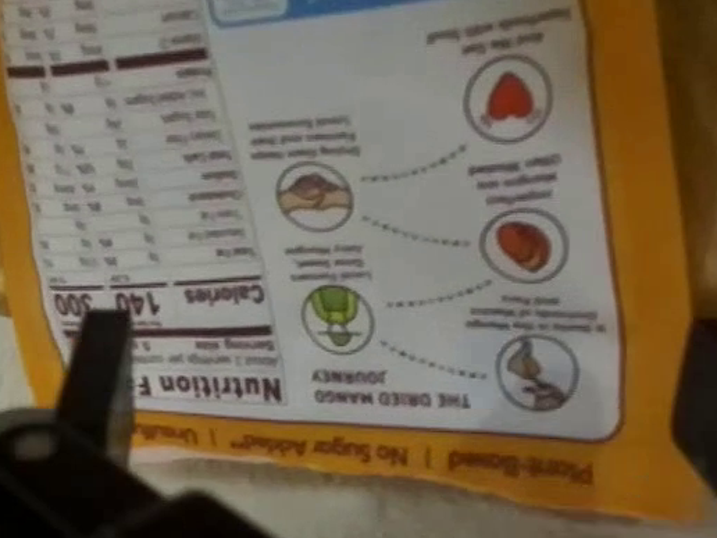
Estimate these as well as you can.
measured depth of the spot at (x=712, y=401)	6.3 in
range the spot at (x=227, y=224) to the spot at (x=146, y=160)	0.8 in
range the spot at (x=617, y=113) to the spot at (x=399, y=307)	2.1 in
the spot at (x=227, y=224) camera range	7.9 in
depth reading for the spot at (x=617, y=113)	7.0 in
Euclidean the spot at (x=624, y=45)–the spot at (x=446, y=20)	1.1 in
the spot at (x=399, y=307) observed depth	7.9 in
